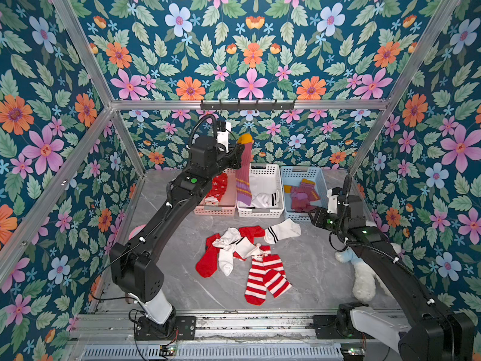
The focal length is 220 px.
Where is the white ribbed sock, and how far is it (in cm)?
(231, 242), 92.2 cm
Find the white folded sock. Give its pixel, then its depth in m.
(288, 228), 0.991 m
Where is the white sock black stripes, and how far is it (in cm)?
(275, 196), 107.7 cm
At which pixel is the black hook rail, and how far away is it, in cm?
(256, 106), 93.1 cm
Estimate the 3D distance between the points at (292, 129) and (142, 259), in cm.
89.6
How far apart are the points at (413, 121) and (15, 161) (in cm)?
129.7
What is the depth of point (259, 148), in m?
1.15
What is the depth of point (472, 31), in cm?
63.4
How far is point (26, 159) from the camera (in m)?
0.59
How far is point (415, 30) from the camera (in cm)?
76.0
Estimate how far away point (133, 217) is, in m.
1.04
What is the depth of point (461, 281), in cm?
67.0
